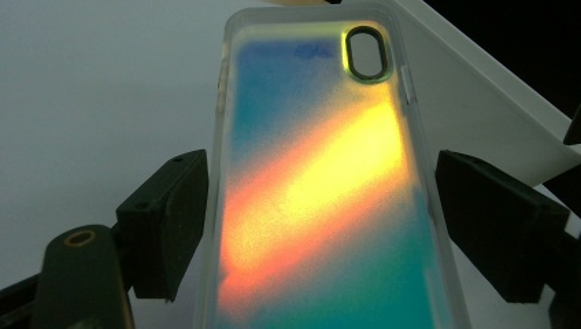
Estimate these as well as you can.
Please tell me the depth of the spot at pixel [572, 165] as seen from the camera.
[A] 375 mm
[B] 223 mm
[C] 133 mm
B
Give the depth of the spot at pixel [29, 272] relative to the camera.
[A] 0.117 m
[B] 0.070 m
A
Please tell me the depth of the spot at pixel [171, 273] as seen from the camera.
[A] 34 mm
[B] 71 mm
B
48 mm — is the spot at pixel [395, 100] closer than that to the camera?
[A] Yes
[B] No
B
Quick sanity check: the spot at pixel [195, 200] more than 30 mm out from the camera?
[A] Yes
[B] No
A
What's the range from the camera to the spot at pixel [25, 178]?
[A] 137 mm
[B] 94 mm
A
